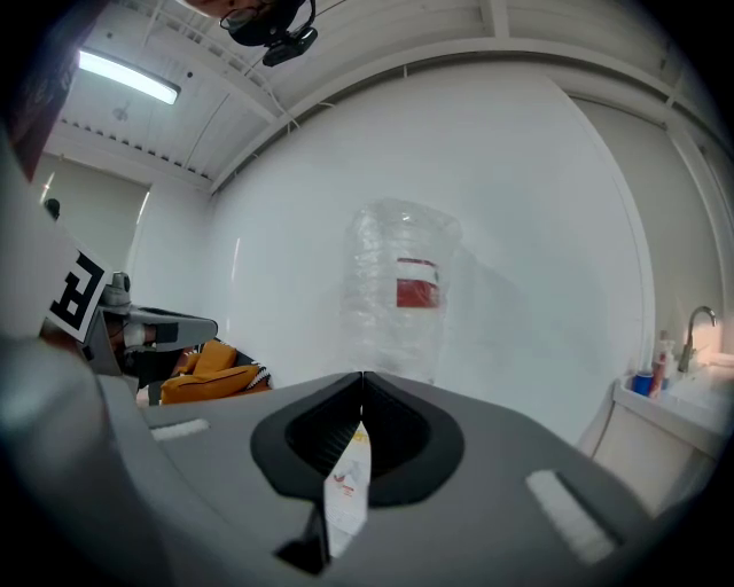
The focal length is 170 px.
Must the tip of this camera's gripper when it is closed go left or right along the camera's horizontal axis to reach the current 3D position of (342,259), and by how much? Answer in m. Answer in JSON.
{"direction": "left", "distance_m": 0.097}

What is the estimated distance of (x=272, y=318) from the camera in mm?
992

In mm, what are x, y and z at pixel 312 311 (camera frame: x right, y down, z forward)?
(-260, 113, 845)

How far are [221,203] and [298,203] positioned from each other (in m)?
1.98

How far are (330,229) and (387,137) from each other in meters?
0.62

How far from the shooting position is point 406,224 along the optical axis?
1.251ft

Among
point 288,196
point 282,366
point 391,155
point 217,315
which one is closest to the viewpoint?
point 391,155

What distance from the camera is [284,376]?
2.914 ft

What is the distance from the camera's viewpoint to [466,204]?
0.57 metres

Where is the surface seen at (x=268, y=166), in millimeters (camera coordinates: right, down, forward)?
(-941, -1201, 1378)

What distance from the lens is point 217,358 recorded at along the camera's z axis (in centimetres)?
101.5

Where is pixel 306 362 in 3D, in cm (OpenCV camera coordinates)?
(-29.5, 37.9, 82.4)

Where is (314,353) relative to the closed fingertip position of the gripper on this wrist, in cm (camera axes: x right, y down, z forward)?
(-23.7, 26.6, 70.0)

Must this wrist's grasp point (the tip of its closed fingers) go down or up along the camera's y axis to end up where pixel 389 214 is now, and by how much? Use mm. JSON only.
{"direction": "up", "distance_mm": 227}

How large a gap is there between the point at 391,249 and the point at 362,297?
0.12m

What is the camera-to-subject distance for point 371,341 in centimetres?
36.3

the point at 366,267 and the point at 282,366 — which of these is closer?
the point at 366,267

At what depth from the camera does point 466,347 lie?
519mm

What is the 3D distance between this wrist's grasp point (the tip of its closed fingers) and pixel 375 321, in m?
0.25

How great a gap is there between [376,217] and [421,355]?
13.23 inches

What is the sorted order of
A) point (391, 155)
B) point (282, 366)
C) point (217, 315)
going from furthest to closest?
point (217, 315) → point (282, 366) → point (391, 155)

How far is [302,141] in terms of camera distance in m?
1.18

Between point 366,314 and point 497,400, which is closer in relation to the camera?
point 366,314

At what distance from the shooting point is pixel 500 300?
48.8 cm

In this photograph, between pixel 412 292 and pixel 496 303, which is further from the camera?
pixel 496 303

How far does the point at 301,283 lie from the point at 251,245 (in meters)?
0.73

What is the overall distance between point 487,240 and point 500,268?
0.363 ft
